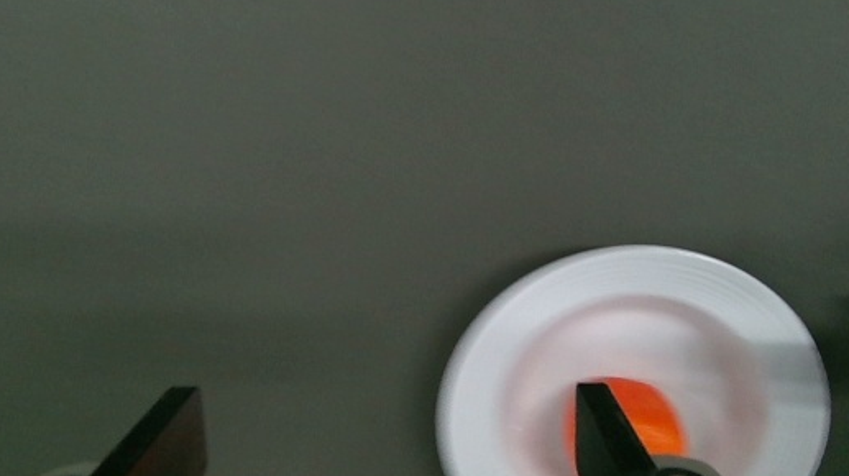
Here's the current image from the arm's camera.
The distance between the lens and the plate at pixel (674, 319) is 379 millimetres.
Relative to the end effector, the plate falls on the right.
